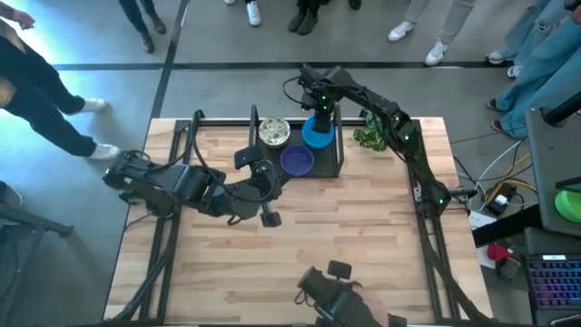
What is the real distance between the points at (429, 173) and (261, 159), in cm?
55.6
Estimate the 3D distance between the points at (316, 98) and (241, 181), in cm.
48.8
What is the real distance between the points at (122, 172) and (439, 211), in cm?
91.2
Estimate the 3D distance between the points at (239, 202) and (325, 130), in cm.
55.8
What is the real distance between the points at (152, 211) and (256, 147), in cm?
49.1
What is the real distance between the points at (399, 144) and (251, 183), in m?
0.452
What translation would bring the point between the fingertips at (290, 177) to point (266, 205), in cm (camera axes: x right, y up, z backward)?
-5.2, -6.0, 5.4
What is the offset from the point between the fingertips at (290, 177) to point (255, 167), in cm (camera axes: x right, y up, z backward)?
-7.6, 2.5, 5.6
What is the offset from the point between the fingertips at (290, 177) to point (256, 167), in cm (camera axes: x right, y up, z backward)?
-7.4, 2.5, 5.9
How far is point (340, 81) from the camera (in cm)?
82.7
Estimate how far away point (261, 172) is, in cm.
56.7
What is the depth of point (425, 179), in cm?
87.8
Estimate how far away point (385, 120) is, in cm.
79.8
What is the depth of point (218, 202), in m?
0.520
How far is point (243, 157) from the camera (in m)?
0.643
